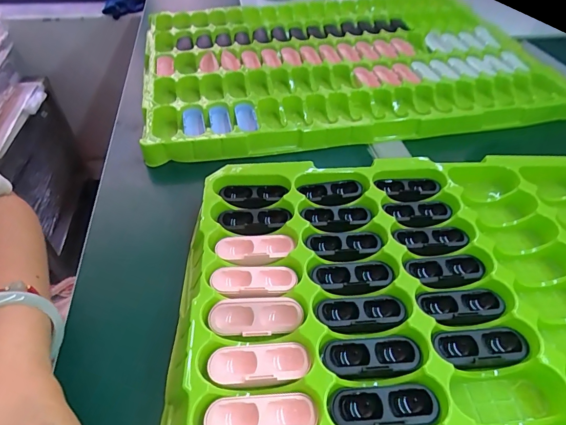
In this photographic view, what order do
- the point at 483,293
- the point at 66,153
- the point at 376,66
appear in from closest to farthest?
the point at 483,293
the point at 376,66
the point at 66,153

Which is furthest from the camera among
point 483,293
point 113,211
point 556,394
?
point 113,211

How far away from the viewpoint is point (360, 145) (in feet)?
1.40

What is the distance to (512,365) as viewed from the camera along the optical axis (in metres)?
0.24

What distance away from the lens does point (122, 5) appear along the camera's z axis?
3.222ft

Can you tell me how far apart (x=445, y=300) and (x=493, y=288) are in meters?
0.04

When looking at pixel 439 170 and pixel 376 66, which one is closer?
pixel 439 170

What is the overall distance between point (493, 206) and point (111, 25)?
41.96 inches

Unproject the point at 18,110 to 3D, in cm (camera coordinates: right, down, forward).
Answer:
(-63.7, -24.6, 87.1)

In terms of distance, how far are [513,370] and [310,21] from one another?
0.63 m

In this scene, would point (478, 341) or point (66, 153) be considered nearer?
point (478, 341)

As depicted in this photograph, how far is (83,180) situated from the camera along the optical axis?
1324 mm

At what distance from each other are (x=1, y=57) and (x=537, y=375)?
1193mm

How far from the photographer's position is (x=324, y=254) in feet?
0.99

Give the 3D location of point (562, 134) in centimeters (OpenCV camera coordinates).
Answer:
(40.7, -11.4, 51.7)

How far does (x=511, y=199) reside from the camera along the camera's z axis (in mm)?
349

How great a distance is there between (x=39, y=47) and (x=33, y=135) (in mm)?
254

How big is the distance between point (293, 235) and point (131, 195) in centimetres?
21.8

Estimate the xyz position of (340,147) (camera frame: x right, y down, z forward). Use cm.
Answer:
(6.8, -7.7, 42.4)

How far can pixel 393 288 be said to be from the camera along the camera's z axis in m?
0.27

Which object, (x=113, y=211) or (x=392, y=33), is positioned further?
(x=392, y=33)

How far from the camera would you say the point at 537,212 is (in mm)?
324

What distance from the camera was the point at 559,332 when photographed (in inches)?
10.66
